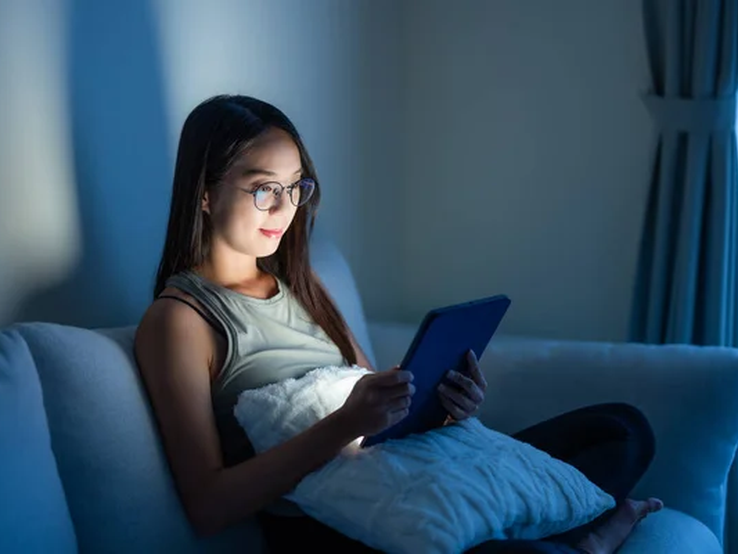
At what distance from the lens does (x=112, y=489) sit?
1237mm

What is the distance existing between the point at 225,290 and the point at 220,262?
0.25 ft

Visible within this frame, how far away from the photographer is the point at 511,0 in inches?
98.3

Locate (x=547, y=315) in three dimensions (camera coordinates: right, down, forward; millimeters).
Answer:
(488, 104, 2551)

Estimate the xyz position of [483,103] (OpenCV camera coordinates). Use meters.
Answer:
(0.32, -0.48, 2.57)

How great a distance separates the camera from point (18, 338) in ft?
3.91

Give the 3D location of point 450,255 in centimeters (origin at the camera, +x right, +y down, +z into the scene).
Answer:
(24, -6, 268)

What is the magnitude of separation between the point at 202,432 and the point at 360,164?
1304 mm

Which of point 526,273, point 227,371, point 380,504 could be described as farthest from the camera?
point 526,273

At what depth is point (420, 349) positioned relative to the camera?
126 cm

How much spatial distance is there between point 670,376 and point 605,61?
98 centimetres

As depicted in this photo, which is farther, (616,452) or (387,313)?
(387,313)

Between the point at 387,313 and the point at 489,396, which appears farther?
the point at 387,313

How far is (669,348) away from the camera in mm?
1824

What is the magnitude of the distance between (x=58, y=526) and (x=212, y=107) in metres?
0.69

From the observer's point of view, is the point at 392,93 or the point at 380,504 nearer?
the point at 380,504

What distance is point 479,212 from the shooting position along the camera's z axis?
2617mm

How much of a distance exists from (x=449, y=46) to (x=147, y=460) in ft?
5.51

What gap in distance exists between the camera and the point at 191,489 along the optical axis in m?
1.30

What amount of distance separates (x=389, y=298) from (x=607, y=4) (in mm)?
986

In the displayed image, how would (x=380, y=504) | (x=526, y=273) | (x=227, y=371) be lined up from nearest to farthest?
1. (x=380, y=504)
2. (x=227, y=371)
3. (x=526, y=273)

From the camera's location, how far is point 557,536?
142cm

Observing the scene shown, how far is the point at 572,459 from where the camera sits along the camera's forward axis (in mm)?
1560
